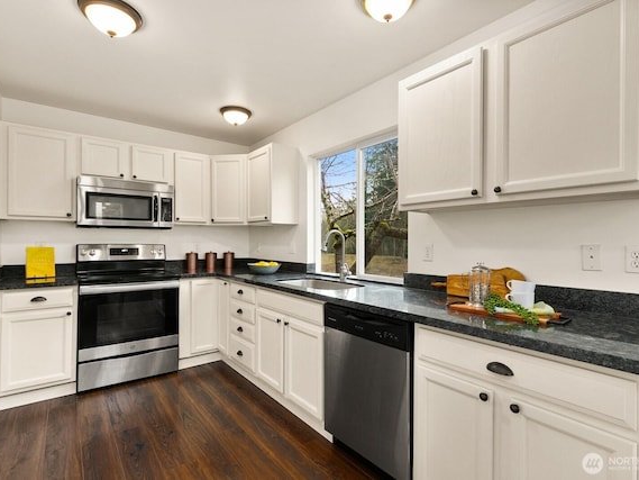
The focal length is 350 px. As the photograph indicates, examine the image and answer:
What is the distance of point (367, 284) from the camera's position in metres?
2.71

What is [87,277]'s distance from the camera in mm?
3163

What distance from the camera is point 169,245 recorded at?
13.2 feet

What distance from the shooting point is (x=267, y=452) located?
203 cm

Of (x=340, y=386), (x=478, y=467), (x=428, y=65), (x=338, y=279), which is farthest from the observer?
(x=338, y=279)

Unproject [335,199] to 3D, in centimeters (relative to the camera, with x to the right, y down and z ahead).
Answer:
(15, -39, 336)

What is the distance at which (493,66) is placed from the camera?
164cm

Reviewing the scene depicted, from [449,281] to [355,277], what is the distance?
3.34 feet

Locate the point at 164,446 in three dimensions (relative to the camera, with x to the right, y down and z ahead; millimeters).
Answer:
(-918, 1227, 2093)

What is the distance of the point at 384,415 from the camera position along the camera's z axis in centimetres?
171

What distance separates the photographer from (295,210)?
12.0 feet

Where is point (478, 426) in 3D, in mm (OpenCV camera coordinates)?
(617, 720, 1336)

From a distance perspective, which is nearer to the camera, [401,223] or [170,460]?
[170,460]

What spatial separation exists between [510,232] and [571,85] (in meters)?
0.77

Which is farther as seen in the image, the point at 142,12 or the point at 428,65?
the point at 428,65

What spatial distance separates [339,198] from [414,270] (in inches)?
46.3

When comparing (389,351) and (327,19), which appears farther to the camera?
(327,19)

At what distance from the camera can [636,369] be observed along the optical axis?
949 mm

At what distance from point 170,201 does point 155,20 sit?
6.24ft

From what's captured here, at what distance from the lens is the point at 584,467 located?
1.06m

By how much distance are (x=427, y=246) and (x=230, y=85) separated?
6.66ft

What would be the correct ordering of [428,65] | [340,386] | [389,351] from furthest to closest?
[428,65]
[340,386]
[389,351]

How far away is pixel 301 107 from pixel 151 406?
2.79 metres
